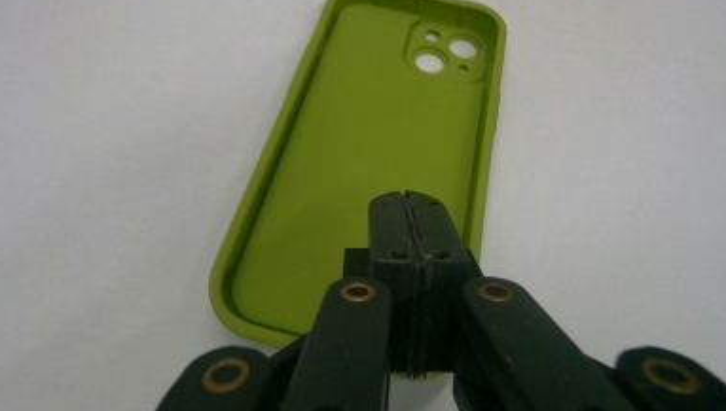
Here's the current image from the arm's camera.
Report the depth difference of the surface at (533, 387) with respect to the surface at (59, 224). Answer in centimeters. Around -8.3 centimetres.
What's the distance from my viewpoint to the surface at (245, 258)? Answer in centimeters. Around 13.2 centimetres.
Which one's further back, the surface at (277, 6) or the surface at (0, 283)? The surface at (277, 6).
